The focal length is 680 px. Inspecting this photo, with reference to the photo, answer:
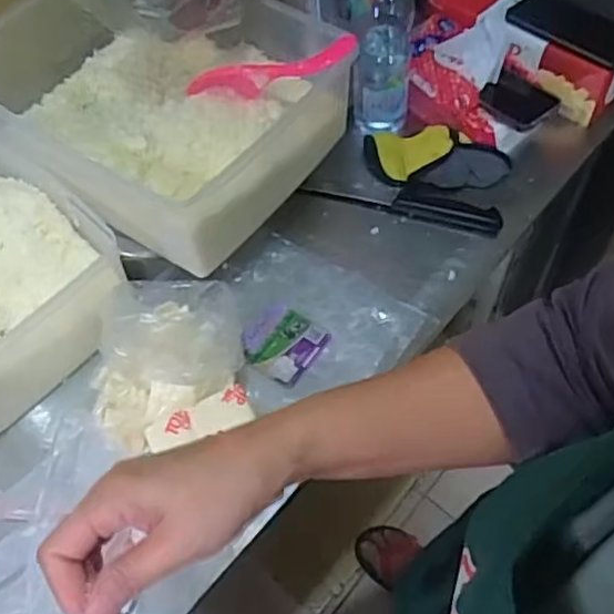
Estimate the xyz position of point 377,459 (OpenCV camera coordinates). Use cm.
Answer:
(3.9, 8.5, 39.0)

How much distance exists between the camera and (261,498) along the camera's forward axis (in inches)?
14.08

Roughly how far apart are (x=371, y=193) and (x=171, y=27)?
301 mm

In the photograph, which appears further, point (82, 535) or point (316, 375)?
point (316, 375)

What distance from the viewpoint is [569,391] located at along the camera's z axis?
39.7cm

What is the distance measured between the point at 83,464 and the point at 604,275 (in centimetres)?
43.6

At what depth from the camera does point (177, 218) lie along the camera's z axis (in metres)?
0.620

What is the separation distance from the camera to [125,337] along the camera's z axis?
622 millimetres

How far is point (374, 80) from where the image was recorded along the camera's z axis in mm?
802

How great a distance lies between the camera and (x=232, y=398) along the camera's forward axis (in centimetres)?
59.9

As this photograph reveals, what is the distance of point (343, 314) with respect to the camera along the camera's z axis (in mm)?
736

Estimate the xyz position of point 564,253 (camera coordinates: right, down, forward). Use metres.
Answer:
(0.453, -0.096, 1.214)

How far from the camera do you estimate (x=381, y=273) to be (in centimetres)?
76.3

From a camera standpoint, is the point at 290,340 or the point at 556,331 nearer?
the point at 556,331

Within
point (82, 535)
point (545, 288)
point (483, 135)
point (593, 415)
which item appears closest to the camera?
point (82, 535)

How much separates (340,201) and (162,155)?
23.3 cm

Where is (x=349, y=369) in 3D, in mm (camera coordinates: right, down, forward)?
(43, 62, 694)

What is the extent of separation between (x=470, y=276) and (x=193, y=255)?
305 mm

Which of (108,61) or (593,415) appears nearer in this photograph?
(593,415)

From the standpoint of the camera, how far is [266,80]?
71.7 cm

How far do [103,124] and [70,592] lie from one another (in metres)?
0.541

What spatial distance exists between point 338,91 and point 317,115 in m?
0.036

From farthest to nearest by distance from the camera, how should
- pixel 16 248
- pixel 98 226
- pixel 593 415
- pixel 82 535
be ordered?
pixel 16 248 > pixel 98 226 > pixel 593 415 > pixel 82 535
